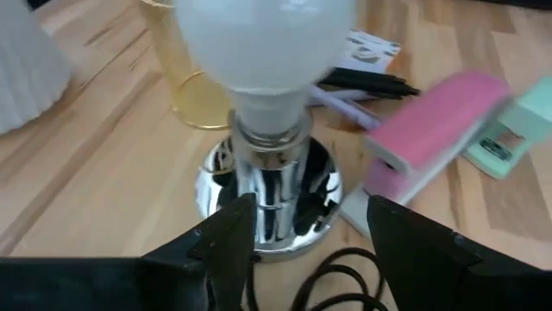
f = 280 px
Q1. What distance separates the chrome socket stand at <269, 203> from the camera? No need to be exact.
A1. I'd say 16 cm.

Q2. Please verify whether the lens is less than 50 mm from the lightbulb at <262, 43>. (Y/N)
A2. N.

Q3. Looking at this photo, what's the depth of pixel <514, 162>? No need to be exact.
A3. Estimated at 21 cm.

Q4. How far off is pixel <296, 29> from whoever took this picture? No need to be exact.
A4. Roughly 7 cm from the viewpoint.

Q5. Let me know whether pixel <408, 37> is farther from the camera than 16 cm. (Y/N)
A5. Y.

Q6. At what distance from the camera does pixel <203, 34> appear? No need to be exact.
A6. Maybe 7 cm.

